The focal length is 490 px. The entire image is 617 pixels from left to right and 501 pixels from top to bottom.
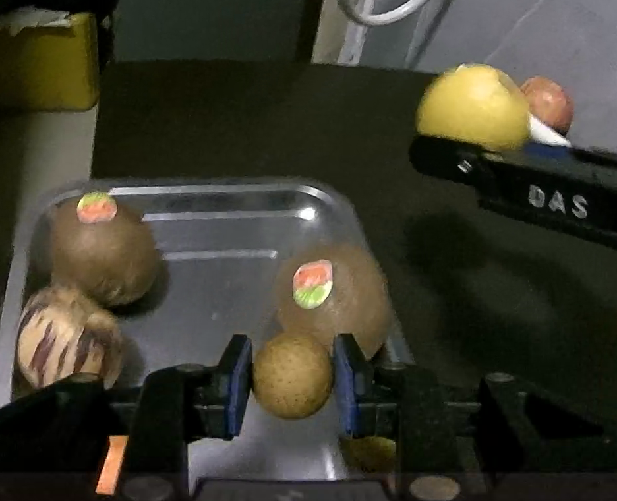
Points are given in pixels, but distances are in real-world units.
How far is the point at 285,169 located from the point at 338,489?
312mm

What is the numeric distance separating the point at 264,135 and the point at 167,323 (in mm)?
189

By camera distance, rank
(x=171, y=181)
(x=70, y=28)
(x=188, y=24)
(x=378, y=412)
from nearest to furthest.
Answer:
(x=378, y=412), (x=171, y=181), (x=188, y=24), (x=70, y=28)

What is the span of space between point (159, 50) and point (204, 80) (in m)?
0.733

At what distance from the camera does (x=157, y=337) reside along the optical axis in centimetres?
24.5

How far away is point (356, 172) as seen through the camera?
37.2cm

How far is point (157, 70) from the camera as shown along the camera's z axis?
16.69 inches

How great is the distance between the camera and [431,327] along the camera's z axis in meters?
0.284

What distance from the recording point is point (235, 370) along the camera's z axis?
11.5cm

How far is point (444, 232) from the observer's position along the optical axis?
34.4 cm

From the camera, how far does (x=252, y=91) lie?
0.426m

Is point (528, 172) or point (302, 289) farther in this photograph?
point (302, 289)

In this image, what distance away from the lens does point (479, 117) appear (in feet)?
0.668

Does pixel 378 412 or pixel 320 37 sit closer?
pixel 378 412

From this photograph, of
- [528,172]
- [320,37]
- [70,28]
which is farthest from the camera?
[70,28]

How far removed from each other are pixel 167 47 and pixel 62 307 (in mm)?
1011

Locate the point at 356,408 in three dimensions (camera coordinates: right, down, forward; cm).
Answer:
(1.1, 3.5, 10.5)

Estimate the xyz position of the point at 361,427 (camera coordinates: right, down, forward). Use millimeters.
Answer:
(12, 39, 104)

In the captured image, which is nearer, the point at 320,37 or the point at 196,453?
the point at 196,453

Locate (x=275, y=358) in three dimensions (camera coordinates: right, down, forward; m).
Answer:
(-0.009, 0.028, 0.126)

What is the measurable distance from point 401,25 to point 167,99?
1.674 feet

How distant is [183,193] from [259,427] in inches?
6.07

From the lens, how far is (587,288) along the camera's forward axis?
33.4 cm
